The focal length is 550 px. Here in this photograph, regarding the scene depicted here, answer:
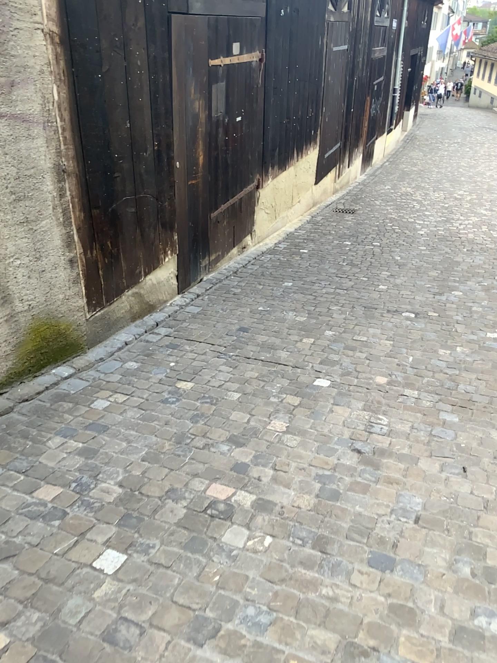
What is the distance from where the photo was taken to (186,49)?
4016 mm

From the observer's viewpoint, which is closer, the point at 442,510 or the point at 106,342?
the point at 442,510

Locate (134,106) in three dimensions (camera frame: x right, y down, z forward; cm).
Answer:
(-74, -142, 360)

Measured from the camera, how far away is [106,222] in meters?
3.52

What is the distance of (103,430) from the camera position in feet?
9.02

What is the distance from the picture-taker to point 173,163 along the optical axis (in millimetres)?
4293

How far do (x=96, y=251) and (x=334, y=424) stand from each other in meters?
1.80

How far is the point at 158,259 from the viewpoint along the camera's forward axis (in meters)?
4.37

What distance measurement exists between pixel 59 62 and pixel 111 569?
8.08 ft

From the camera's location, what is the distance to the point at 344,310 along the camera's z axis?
4543 mm

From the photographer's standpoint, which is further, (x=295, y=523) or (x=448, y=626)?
(x=295, y=523)

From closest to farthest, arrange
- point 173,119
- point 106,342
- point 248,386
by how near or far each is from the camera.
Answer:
point 248,386
point 106,342
point 173,119

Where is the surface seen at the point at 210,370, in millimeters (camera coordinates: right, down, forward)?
(-236, 288, 3451)

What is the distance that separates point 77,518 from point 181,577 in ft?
1.68

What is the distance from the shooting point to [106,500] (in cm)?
223

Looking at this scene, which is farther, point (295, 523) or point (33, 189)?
point (33, 189)

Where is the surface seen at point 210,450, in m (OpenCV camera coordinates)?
(-0.18, 0.60, 2.61)

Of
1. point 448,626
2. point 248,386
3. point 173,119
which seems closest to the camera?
point 448,626

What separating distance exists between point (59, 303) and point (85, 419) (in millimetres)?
769

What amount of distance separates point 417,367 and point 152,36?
9.23 feet

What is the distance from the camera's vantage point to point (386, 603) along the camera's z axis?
1.79 metres

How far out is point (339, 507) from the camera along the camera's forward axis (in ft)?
7.34

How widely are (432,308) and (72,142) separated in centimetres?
311
